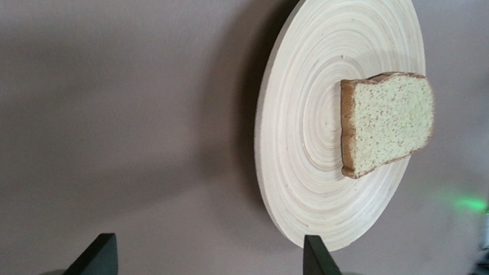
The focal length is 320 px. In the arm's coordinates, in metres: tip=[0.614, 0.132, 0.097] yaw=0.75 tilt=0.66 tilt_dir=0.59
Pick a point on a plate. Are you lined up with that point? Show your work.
Plate: pixel (309, 139)
Where the gripper would land if it went straight down: (139, 198)
Error right in the image ~ 0.188 m
Error up in the image ~ 0.022 m
Image right, in the arm's axes = (cos(yaw), sin(yaw)) = (cos(0.75), sin(0.75)) = (0.732, 0.682)
Image up, in the arm's axes = (-sin(yaw), cos(yaw)) = (-0.682, 0.732)
Move = error right * image right + error up * image up = 0.188 * (0.732, 0.682) + 0.022 * (-0.682, 0.732) = (0.123, 0.144) m
New position = tip + move = (0.614, 0.132) + (0.123, 0.144) = (0.737, 0.276) m
Distance to move = sqrt(0.123**2 + 0.144**2) = 0.189 m
Lined up (within 0.02 m)? 0.189 >= 0.02, so no
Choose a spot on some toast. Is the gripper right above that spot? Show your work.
Toast: pixel (387, 133)
Where the gripper would land if it went straight down: (139, 198)
Error right in the image ~ 0.306 m
Error up in the image ~ 0.016 m
Image right, in the arm's axes = (cos(yaw), sin(yaw)) = (cos(0.75), sin(0.75)) = (0.732, 0.682)
Image up, in the arm's axes = (-sin(yaw), cos(yaw)) = (-0.682, 0.732)
Move = error right * image right + error up * image up = 0.306 * (0.732, 0.682) + 0.016 * (-0.682, 0.732) = (0.213, 0.220) m
New position = tip + move = (0.614, 0.132) + (0.213, 0.220) = (0.827, 0.352) m
Distance to move = sqrt(0.213**2 + 0.220**2) = 0.306 m
Lined up (within 0.02 m)? 0.306 >= 0.02, so no
